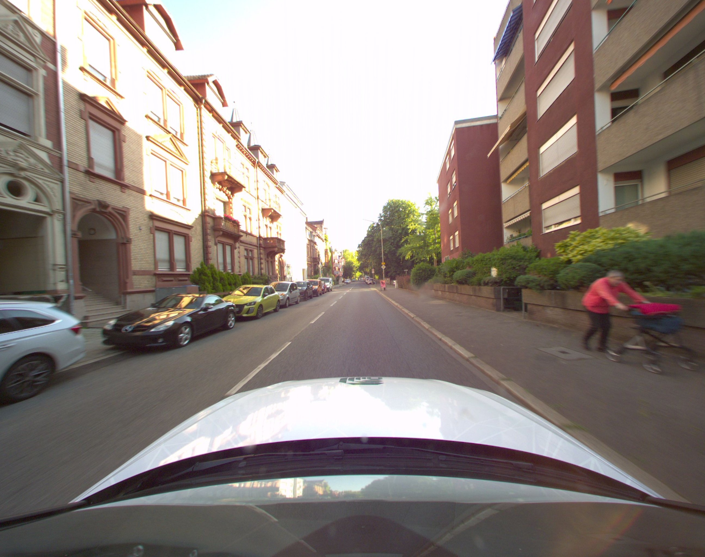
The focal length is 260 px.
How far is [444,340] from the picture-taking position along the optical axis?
624 cm

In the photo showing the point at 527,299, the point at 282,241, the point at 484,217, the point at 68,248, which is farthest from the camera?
the point at 282,241

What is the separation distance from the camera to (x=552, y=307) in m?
6.87

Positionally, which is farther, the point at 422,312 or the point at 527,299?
the point at 422,312

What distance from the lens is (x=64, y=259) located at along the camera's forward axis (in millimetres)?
9004

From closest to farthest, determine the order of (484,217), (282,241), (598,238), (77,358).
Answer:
1. (77,358)
2. (598,238)
3. (484,217)
4. (282,241)

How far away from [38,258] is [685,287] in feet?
54.1

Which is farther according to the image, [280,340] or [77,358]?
[280,340]

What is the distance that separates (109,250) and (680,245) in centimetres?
1745

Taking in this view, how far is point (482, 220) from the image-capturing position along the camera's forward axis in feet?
73.3

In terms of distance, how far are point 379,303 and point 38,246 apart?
48.2ft

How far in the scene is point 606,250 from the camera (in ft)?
19.0

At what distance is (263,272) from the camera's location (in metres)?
22.9

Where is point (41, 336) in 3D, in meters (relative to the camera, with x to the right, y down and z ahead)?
(-4.91, 0.91, 4.10)

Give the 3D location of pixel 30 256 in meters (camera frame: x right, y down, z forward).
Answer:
(-11.03, -0.68, 8.90)

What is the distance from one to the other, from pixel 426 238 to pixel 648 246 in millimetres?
39274

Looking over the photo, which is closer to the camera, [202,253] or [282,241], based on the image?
[202,253]

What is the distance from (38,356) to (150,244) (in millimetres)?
10465

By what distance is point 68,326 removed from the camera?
4.54 m

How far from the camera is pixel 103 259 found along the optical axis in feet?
37.1

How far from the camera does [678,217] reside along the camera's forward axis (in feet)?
21.3

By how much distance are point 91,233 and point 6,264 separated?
2789 millimetres

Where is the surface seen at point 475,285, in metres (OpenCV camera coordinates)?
(5.05, 0.38, 11.25)
